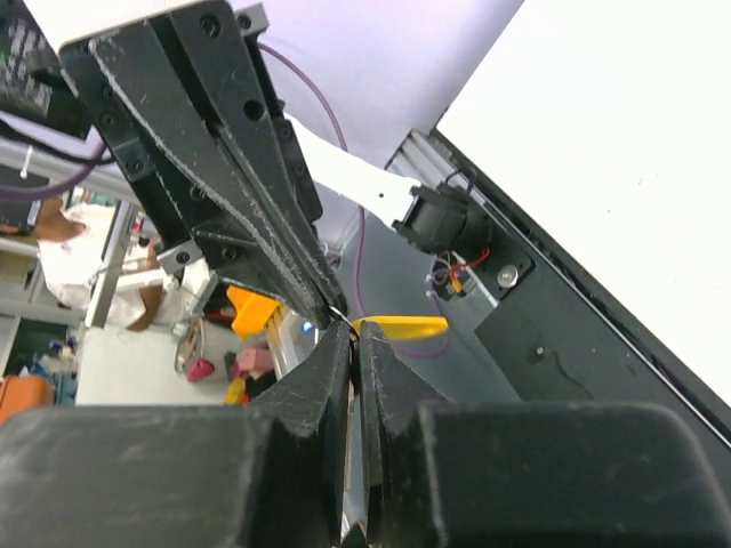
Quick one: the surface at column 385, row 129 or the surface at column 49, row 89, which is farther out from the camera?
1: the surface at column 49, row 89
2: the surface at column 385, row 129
2
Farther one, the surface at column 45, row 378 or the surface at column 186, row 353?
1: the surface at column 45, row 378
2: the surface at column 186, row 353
2
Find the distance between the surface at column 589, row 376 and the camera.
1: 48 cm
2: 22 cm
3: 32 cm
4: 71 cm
1
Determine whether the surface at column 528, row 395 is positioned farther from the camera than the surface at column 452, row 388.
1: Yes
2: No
2
